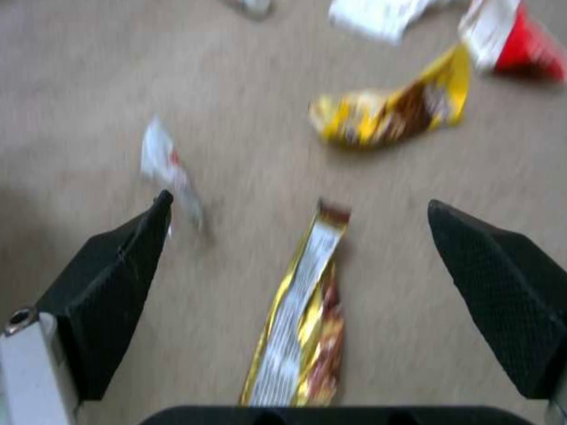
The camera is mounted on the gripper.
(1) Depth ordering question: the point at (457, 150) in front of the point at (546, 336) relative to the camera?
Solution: No
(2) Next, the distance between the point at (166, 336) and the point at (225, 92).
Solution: 253 millimetres
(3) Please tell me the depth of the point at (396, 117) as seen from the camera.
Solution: 335 millimetres
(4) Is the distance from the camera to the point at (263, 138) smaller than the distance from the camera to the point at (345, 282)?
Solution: No
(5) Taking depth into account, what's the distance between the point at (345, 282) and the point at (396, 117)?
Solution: 157 millimetres
